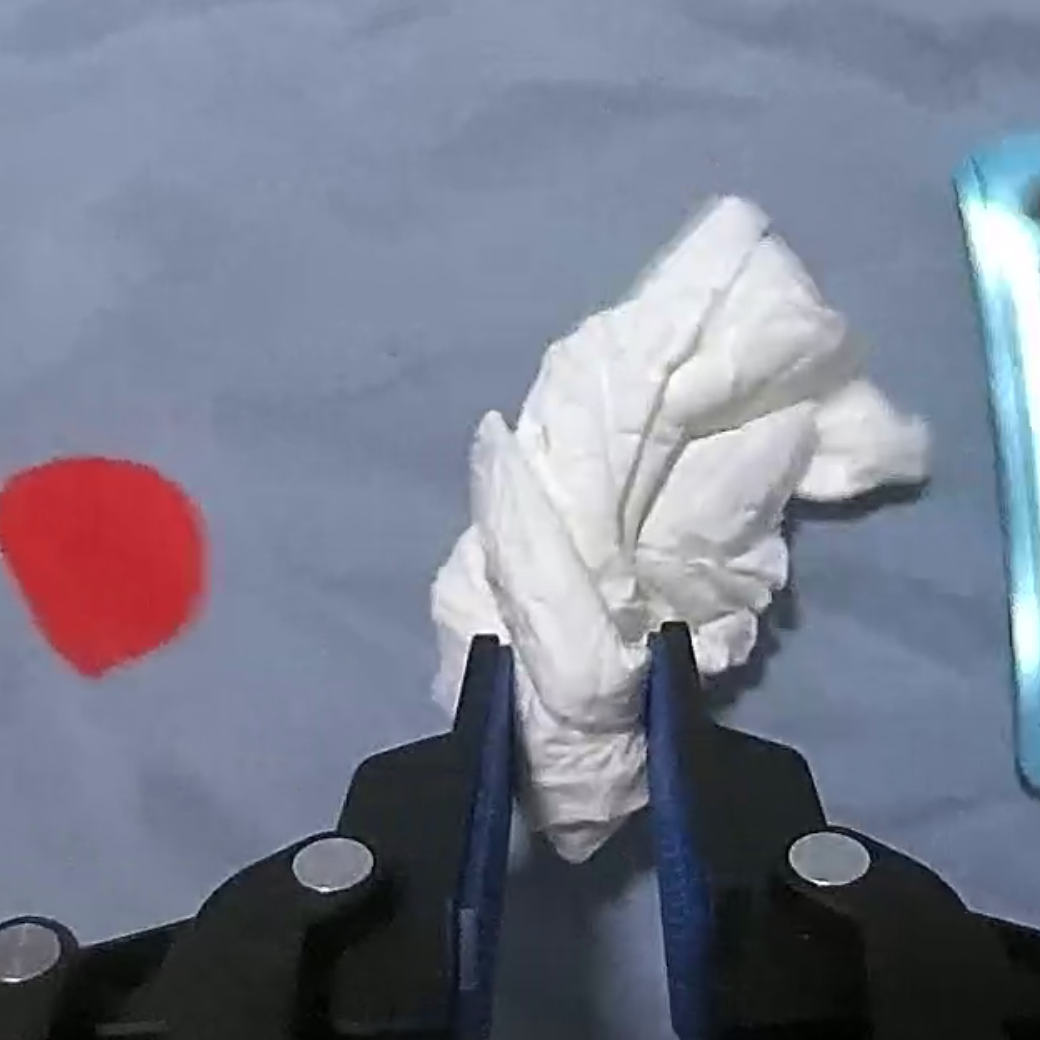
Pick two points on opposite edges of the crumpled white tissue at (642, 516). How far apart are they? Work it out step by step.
Actual size: about 4.1 cm
Endpoints: (519, 412), (761, 617)
Apparent size = sqrt((761 - 519)^2 + (617 - 412)^2) = 317 px
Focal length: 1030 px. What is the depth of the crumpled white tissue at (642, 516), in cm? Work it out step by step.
Distance from the camera = focal length * actual size / apparent size = 1030 * 4.1 / 317 = 13.3 cm
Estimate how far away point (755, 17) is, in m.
0.16
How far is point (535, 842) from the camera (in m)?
0.13
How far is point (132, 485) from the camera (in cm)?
14.6
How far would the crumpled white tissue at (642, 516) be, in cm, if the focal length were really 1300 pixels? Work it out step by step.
Distance from the camera = focal length * actual size / apparent size = 1300 * 4.1 / 317 = 16.8 cm
